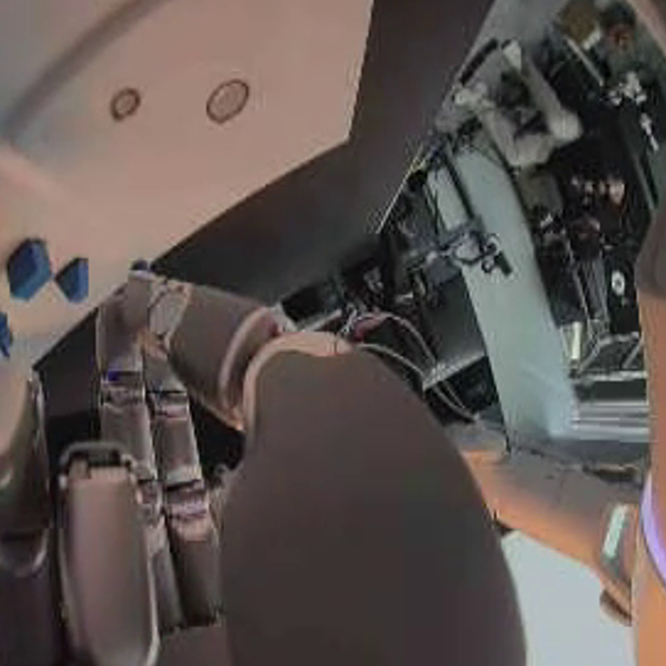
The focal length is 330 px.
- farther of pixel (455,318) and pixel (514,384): pixel (514,384)
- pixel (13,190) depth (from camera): 0.09 meters
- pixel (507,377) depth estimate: 2.85 meters
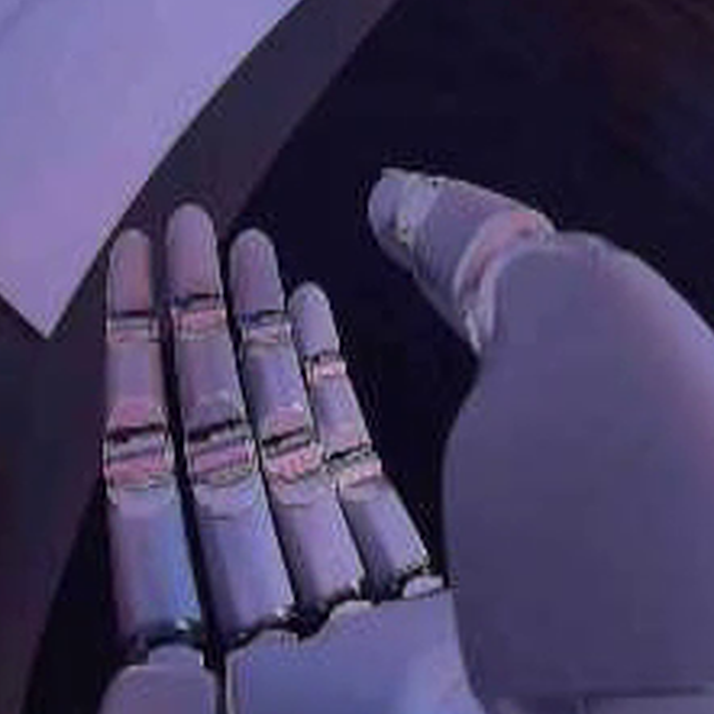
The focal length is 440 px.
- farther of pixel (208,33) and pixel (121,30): pixel (208,33)
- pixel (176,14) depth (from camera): 0.18 meters
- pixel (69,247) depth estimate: 0.19 meters
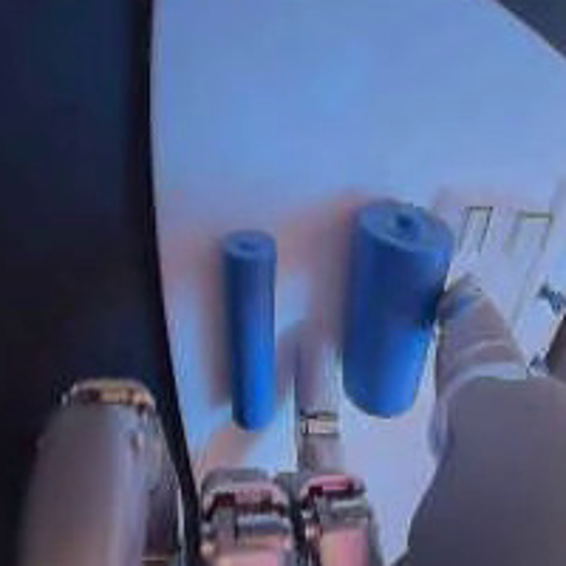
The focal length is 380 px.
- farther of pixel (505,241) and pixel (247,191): pixel (505,241)
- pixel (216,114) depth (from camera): 0.09 meters
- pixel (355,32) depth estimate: 0.10 meters
